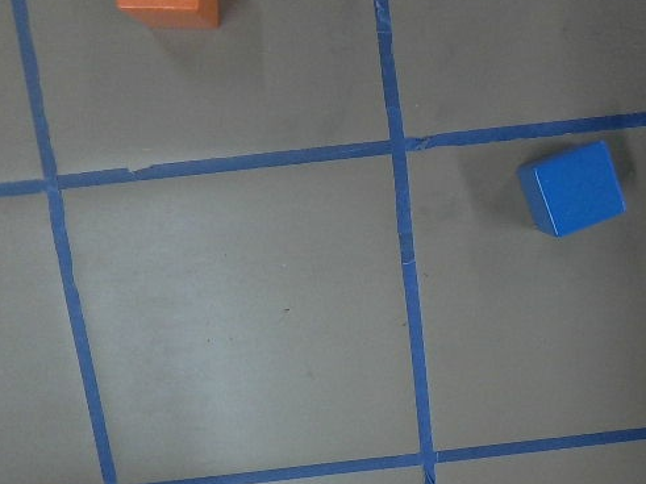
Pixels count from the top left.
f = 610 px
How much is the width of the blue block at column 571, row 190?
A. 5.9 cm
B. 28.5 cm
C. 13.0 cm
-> A
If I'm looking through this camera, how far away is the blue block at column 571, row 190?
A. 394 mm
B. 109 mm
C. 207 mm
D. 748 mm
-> A
